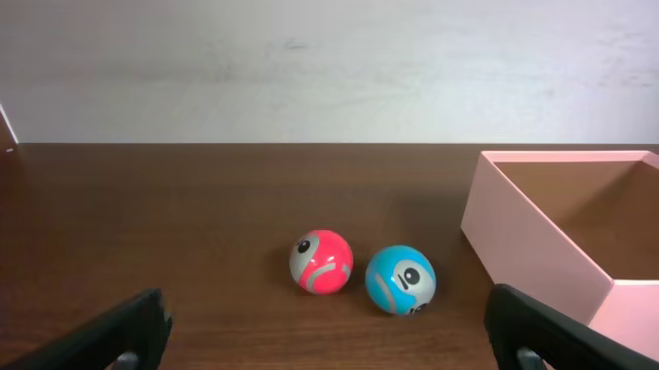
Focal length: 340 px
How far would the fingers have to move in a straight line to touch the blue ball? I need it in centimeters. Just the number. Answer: 18.5
